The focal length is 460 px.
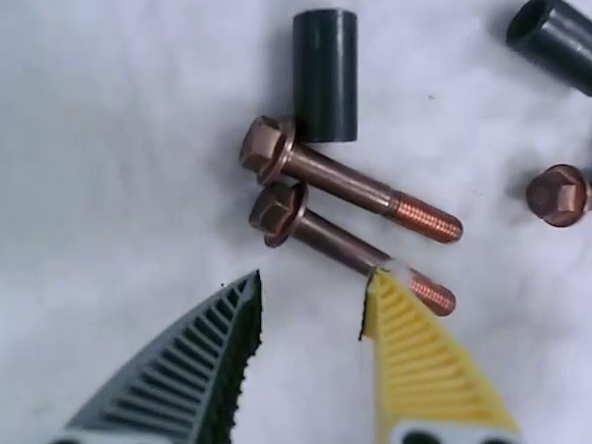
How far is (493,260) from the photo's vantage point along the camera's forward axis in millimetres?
163

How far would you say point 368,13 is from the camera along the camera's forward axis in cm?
14.0

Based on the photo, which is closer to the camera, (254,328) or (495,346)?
(254,328)

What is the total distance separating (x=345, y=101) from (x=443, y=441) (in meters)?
0.088

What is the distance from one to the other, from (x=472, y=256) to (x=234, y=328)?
0.308ft

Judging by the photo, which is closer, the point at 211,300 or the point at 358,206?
the point at 211,300

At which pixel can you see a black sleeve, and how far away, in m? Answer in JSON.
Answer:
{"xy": [324, 72], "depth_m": 0.127}

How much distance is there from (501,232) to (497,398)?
84 mm

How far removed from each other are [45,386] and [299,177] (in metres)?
0.099

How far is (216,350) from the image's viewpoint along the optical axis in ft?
0.323

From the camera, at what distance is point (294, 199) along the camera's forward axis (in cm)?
13.7

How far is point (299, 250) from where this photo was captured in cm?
14.8

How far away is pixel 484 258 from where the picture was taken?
0.532ft

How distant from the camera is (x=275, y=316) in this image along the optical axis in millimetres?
150

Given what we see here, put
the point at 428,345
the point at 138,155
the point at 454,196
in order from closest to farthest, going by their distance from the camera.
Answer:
the point at 428,345 < the point at 138,155 < the point at 454,196

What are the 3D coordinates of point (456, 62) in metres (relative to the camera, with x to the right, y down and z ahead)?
(0.052, -0.051, 0.148)

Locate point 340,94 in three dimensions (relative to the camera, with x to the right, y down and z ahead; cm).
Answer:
(1.3, -3.6, 12.8)

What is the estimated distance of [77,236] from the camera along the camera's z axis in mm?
134
